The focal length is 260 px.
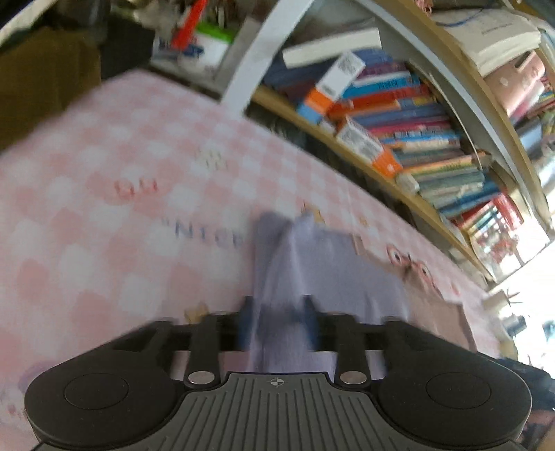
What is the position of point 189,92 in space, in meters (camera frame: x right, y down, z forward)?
(-0.140, -0.231, 0.344)

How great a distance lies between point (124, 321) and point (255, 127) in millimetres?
337

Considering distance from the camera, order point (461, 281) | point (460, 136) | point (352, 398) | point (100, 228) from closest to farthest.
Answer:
point (352, 398)
point (100, 228)
point (460, 136)
point (461, 281)

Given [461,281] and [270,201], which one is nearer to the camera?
[270,201]

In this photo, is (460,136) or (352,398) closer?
(352,398)

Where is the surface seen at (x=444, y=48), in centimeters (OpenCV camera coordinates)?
(27.9, -32.1, 27.7)

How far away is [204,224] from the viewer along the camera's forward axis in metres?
0.216

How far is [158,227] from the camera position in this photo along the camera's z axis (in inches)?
7.41

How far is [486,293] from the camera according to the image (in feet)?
2.039

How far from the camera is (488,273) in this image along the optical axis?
24.36 inches

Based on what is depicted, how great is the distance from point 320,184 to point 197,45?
1.070ft

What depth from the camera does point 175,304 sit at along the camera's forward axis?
6.37 inches

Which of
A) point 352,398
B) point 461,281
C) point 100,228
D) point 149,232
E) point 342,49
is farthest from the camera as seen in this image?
point 461,281

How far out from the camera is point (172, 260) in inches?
7.09

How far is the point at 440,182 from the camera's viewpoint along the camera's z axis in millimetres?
509

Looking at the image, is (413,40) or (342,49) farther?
(413,40)

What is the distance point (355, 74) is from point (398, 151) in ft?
0.693

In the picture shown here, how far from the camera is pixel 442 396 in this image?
0.046 meters

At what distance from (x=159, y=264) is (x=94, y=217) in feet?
0.213

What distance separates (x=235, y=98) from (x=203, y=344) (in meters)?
0.390

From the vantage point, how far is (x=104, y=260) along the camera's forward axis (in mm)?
149

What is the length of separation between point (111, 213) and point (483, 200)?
2.452 ft

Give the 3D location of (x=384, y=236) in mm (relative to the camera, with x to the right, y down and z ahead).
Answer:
(171, -6, 394)
